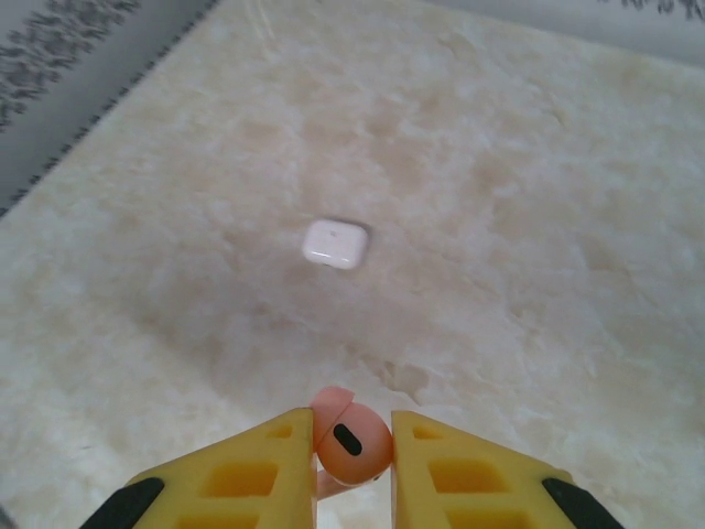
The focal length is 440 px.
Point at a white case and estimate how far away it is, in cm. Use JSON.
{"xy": [334, 244], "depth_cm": 40.0}
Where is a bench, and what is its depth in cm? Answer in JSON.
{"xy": [551, 165], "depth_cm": 41.8}
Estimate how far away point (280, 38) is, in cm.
57.4
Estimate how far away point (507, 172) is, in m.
0.423
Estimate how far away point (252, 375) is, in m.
0.381
